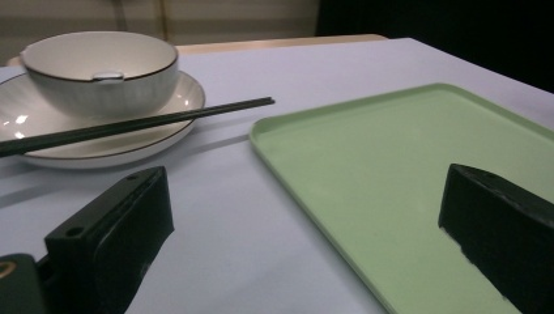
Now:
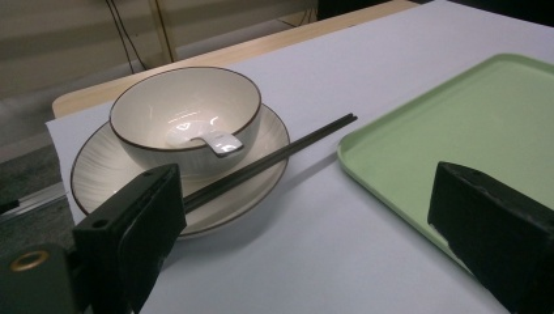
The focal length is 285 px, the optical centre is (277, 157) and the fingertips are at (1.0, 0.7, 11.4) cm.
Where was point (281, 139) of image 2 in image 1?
[196, 106]
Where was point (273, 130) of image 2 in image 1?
[191, 95]
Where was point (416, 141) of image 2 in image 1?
[332, 137]
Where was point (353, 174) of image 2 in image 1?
[259, 152]
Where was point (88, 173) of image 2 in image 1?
[2, 104]
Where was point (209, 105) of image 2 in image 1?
[127, 62]
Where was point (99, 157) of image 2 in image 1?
[17, 94]
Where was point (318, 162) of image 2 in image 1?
[232, 138]
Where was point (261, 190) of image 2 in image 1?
[157, 139]
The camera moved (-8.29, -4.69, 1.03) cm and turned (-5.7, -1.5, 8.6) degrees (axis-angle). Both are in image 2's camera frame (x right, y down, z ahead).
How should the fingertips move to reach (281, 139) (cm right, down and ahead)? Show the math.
Same point in image 1: (196, 106)
Lens distortion: small
Without the rotation = (196, 106) rotated by (5.7, 1.5, -8.6) degrees = (193, 89)
Shift in x = 193 - 281 = -88 px
Pixels from centre = 193 - 277 = -84 px
Depth = (focal length × move right - pixels from centre × move ahead) / shift = (285 × (-8.29) - (-84) × 1.03) / (-88) = (-2362.65 - (-86.52)) / (-88) = -2276.13 / (-88) = 25.9 cm
Right of the camera = (x - centre x) × depth / focal length = (281 - 277) × 25.9 / 285 = 0.4 cm
Down from the camera = (y - centre y) × depth / focal length = (139 - 157) × 25.9 / 285 = -1.6 cm
Offset = (right, down, depth) - fingertips = (0.4, -1.6, 25.9) - (1.0, 0.7, 11.4) = (-0.6, -2.3, 14.5) cm
Between the fingers? no
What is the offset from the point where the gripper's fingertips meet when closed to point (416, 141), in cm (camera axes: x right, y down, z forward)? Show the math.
Same point in image 1: (332, 137)
Lens distortion: small
Without the rotation = (332, 137) rotated by (5.7, 1.5, -8.6) degrees = (335, 99)
Shift in x = 335 - 416 = -81 px
Pixels from centre = 335 - 277 = 58 px
Depth = (focal length × move right - pixels from centre × move ahead) / shift = (285 × (-8.29) - 58 × 1.03) / (-81) = (-2362.65 - 59.74) / (-81) = -2422.39 / (-81) = 29.9 cm
Right of the camera = (x - centre x) × depth / focal length = (416 - 277) × 29.9 / 285 = 14.6 cm
Down from the camera = (y - centre y) × depth / focal length = (141 - 157) × 29.9 / 285 = -1.7 cm
Offset = (right, down, depth) - fingertips = (14.6, -1.7, 29.9) - (1.0, 0.7, 11.4) = (13.6, -2.4, 18.5) cm
Between the fingers? no
